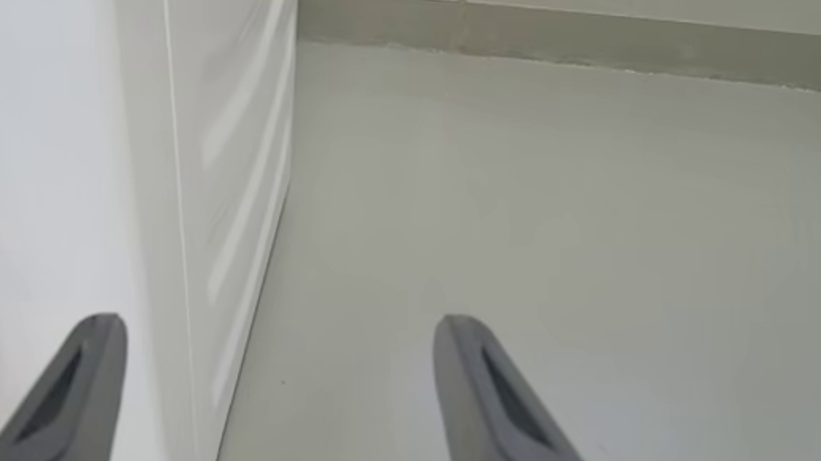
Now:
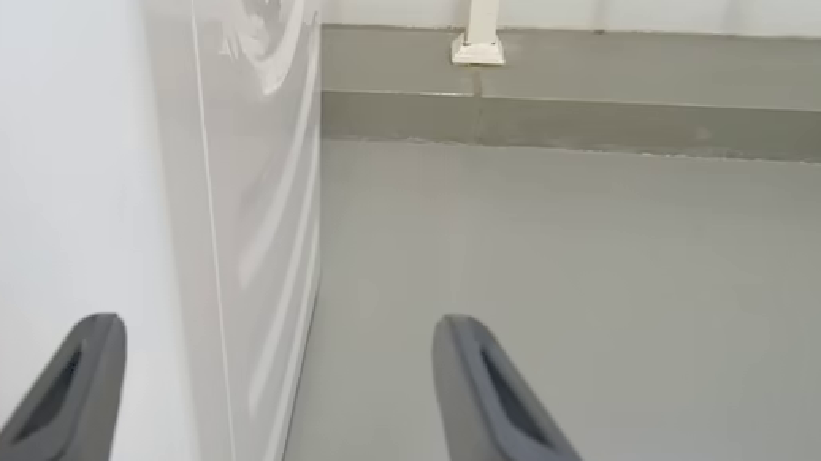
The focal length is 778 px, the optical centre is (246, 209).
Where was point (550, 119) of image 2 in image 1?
[535, 30]
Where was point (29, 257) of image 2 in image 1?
out of view
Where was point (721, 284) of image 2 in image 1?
[695, 202]
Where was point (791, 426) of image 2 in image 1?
[754, 342]
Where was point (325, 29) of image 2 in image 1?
out of view
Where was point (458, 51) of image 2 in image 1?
out of view
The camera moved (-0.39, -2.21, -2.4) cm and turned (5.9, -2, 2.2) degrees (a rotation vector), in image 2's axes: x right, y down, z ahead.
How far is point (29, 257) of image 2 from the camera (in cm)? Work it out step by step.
Same point in image 1: out of view, so can't triangulate
Depth by eye: about 27.2 cm
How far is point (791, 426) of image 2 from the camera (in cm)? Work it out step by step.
Same point in image 1: (754, 342)
Lens distortion: too large to triangulate
Depth by eye: about 58.0 cm
